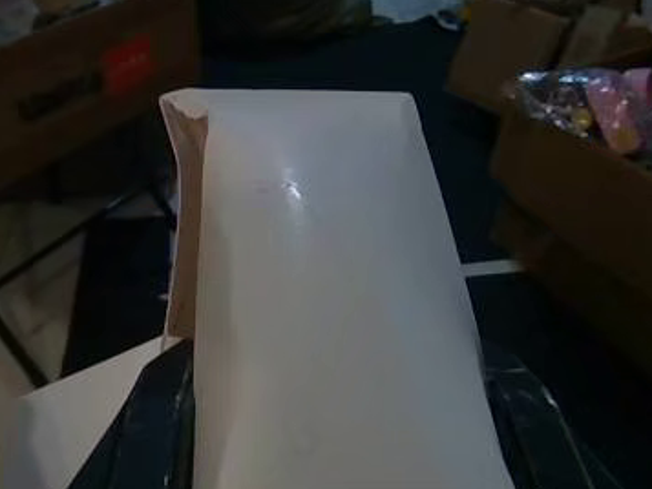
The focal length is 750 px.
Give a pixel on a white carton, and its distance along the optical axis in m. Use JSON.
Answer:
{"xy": [313, 378], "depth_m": 0.071}

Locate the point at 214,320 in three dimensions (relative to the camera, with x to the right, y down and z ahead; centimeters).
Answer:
(-1.2, 0.8, 8.1)

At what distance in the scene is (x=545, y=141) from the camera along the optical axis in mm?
1133

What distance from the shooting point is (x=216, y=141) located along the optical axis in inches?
3.78

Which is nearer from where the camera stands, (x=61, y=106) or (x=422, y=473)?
(x=422, y=473)

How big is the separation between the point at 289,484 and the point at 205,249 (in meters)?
0.033

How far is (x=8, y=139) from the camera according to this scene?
887mm

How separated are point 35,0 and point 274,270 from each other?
106.5 cm

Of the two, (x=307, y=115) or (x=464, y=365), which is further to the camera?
(x=307, y=115)

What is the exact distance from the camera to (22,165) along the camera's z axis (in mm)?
916

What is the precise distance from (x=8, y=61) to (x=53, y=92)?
0.248 ft

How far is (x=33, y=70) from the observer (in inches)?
35.02

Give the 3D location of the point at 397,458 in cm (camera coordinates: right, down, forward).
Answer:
(0.6, 1.9, 6.7)

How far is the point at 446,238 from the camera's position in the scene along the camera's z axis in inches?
3.52

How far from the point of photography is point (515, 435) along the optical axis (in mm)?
74

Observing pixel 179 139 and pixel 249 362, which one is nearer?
pixel 249 362

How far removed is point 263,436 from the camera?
68mm
